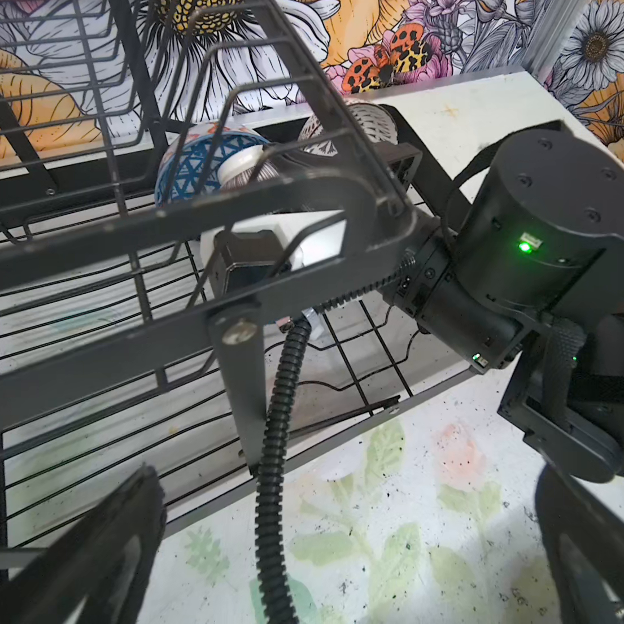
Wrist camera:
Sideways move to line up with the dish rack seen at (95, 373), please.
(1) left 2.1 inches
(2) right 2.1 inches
(1)
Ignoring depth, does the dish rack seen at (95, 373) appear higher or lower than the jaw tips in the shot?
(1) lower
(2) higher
(2)
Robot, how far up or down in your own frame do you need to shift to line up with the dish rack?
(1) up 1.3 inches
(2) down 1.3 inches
(1)
